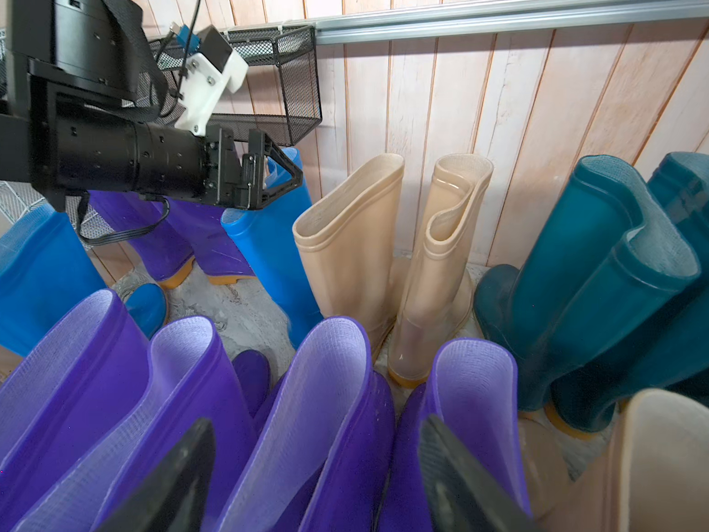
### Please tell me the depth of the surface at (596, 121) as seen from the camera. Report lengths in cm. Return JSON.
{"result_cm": 46}

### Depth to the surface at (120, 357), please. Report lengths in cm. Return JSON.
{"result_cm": 21}

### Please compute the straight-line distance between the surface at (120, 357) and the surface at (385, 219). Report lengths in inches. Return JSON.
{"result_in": 11}

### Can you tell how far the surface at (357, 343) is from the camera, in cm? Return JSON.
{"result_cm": 20}

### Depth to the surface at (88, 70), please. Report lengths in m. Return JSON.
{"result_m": 0.17}

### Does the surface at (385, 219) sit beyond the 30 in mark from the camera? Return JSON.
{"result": false}

